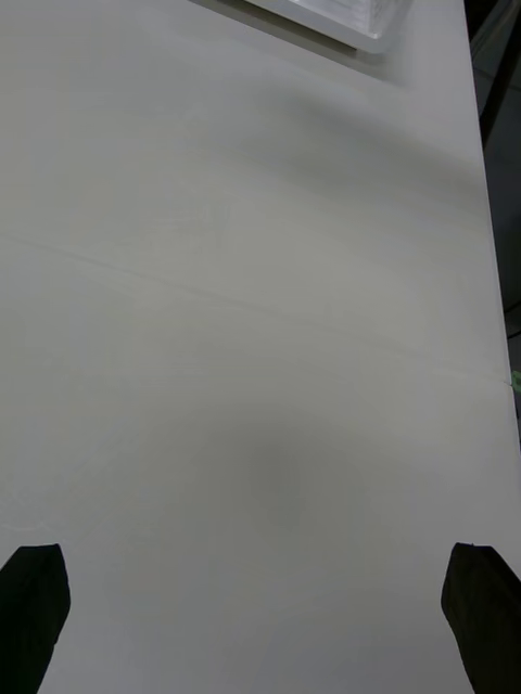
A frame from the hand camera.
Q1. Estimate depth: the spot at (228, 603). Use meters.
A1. 0.296

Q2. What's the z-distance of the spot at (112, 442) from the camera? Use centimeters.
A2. 31.7

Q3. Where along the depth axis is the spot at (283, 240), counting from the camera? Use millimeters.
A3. 443

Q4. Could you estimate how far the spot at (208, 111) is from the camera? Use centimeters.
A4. 49.0

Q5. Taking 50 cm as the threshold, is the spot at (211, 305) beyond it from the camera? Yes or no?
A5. No.

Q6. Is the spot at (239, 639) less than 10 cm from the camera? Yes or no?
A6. No.

